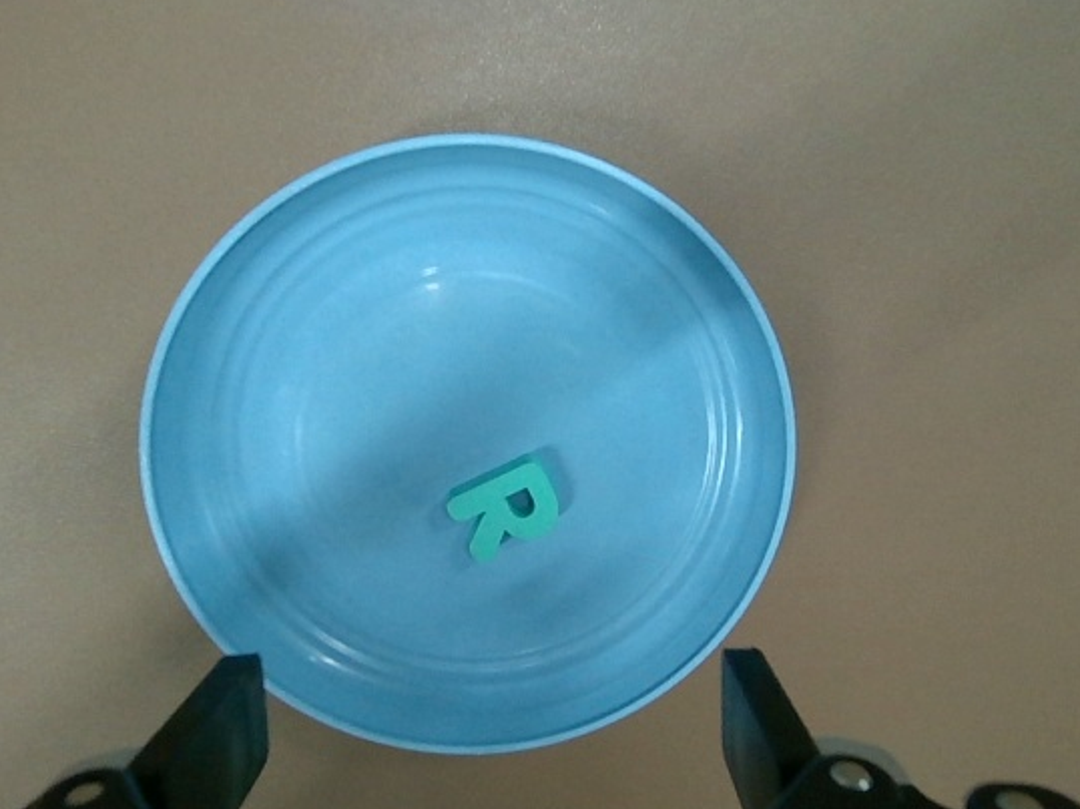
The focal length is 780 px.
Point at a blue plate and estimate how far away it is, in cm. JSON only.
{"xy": [468, 440], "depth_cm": 25.5}
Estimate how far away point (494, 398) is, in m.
0.25
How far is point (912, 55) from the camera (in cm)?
24.0
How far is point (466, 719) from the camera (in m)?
0.26
